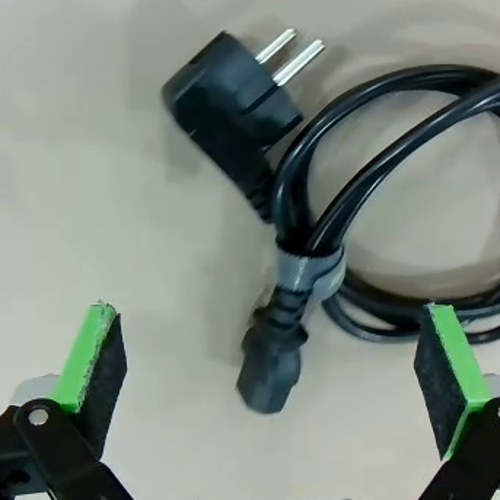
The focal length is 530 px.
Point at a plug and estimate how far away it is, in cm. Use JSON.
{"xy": [232, 107], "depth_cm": 14.8}
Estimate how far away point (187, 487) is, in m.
0.242
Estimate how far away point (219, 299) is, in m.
0.203
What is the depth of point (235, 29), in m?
0.168
